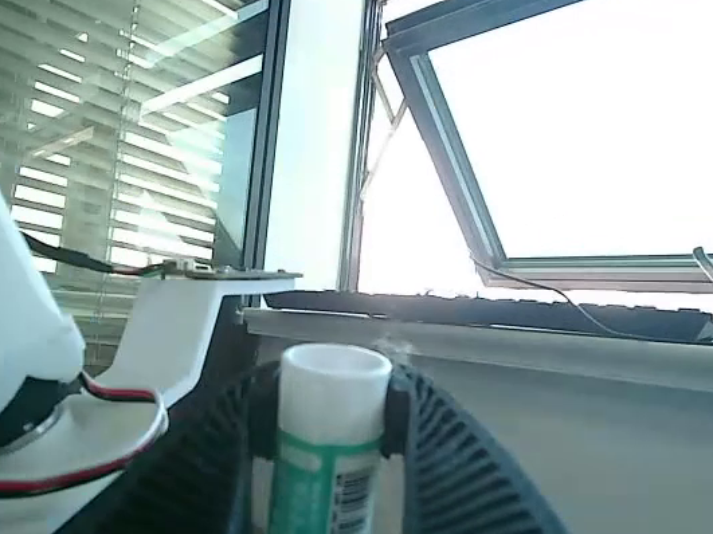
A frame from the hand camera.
Find which of the surface at (298, 59) and the surface at (447, 423) lies farther from the camera.
surface at (298, 59)
Looking at this photo, what's the depth of the surface at (665, 452) (cm)? Number only.
40.7
Is the surface at (343, 489) nearer the camera than the surface at (367, 74), or is it the reverse?
surface at (343, 489)
What's the z-distance of the glue stick at (321, 474) from the camera (cm)? Number only.
11.4
I want to know how far the surface at (450, 455) is from the camera. Use cm. Number only.
9.7
What is the distance between the camera and the surface at (473, 450) (cm)? Number only.
9.8
How far is the glue stick at (321, 474) away from the surface at (367, 74) (cm)? Number only.
84.5
What is the direct line distance between the surface at (473, 450) and the surface at (343, 489) (cm)? Number only.
3.0
